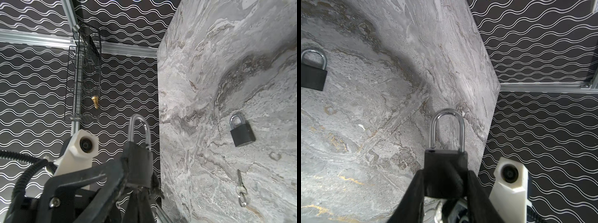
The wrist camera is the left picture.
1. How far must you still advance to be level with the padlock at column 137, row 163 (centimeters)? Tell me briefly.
About 1.7 centimetres along the axis.
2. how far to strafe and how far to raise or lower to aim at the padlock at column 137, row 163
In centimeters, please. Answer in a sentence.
The move is 0.0 centimetres to the right and 1.5 centimetres up.
